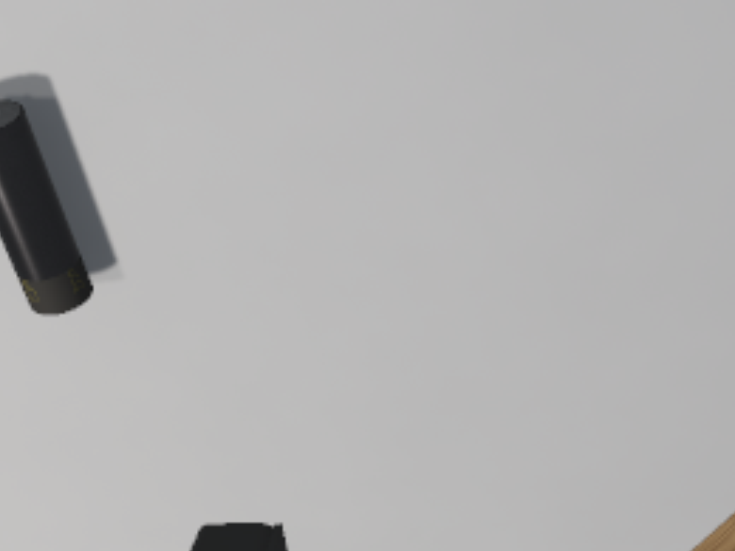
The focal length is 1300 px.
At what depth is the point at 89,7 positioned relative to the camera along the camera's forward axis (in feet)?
1.34

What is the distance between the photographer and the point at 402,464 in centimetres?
51.1

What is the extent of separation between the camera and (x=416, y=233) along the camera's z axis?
1.458 ft

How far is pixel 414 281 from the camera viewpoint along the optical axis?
1.498 ft

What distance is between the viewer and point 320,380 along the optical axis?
48.8cm

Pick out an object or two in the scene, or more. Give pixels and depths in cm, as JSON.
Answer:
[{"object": "battery", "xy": [24, 204], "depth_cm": 42.9}]
